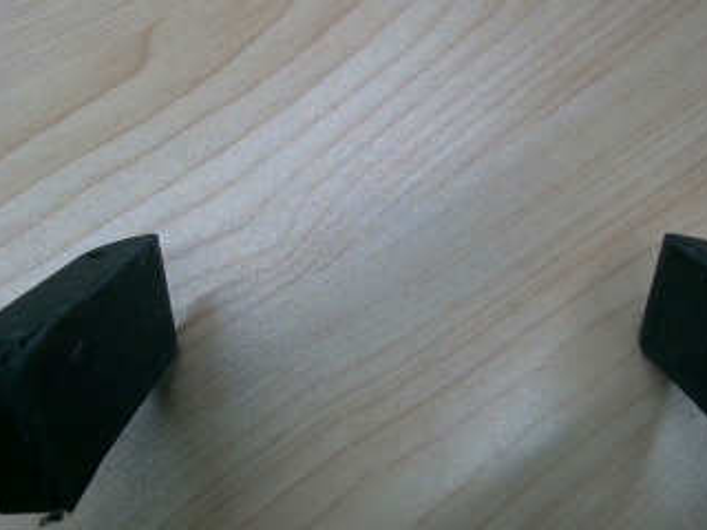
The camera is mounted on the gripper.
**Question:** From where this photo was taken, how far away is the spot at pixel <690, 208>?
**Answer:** I'd estimate 10.4 centimetres.

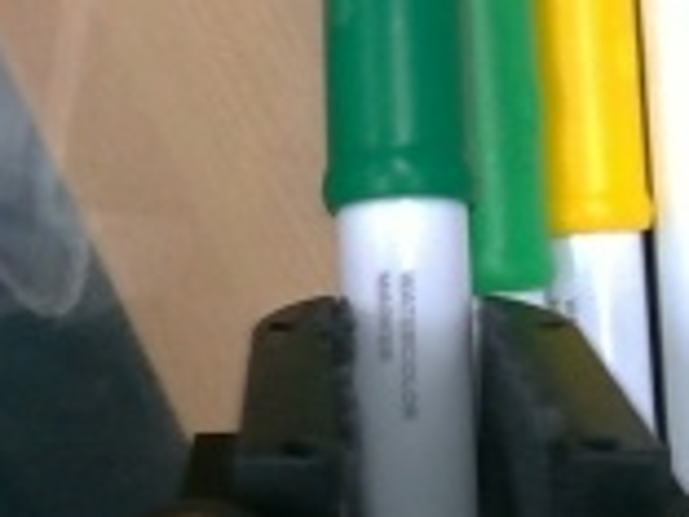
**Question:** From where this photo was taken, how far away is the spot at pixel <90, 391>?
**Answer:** I'd estimate 17.7 centimetres.

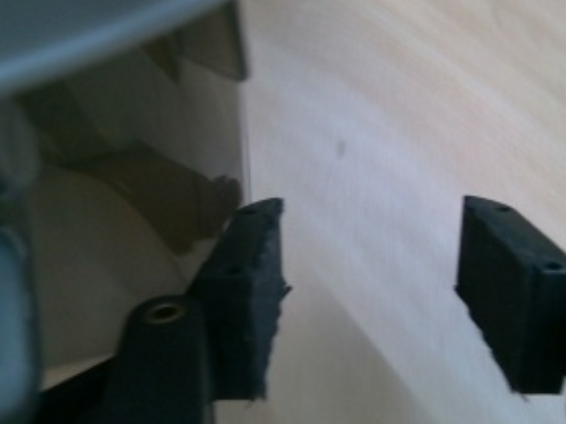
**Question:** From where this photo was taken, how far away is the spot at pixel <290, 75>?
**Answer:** I'd estimate 18.6 centimetres.

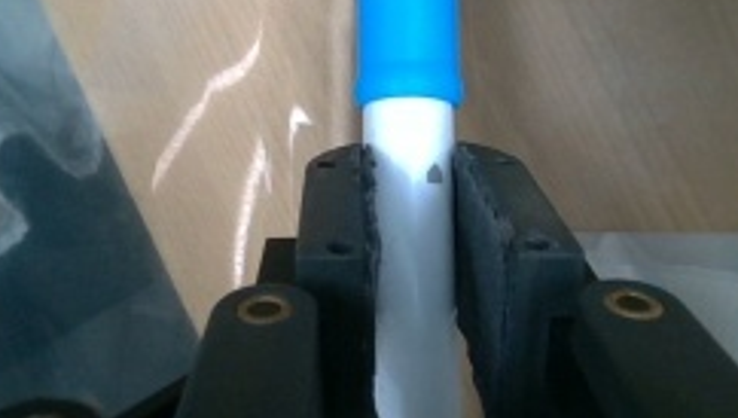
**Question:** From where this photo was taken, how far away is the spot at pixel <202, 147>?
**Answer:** I'd estimate 15.5 centimetres.

